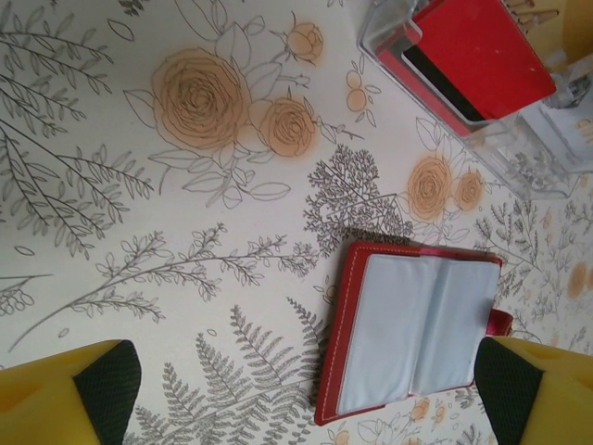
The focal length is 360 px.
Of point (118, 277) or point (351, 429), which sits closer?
point (118, 277)

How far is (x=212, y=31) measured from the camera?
0.143 metres

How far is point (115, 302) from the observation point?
14.2 cm

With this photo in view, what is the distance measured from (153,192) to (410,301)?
0.521 ft

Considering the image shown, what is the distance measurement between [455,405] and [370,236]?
18.0cm

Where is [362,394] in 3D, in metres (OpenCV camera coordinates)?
(0.037, 0.101, 0.211)

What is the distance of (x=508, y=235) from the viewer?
0.284 metres

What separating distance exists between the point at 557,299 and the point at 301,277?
0.304 metres

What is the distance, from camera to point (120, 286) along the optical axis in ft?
0.465

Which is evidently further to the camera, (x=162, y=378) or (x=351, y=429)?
(x=351, y=429)

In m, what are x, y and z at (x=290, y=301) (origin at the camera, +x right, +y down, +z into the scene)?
(-0.005, 0.040, 0.186)

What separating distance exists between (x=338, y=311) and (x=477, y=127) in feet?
0.459

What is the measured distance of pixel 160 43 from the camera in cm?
13.4

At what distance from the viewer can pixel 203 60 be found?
0.143m

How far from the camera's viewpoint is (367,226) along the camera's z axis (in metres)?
0.204

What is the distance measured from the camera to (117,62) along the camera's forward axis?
0.128 m

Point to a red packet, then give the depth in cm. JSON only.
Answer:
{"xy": [482, 46], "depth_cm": 16.8}

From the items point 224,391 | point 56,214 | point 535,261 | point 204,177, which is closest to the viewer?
point 56,214

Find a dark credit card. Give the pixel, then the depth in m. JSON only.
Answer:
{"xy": [443, 85], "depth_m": 0.192}
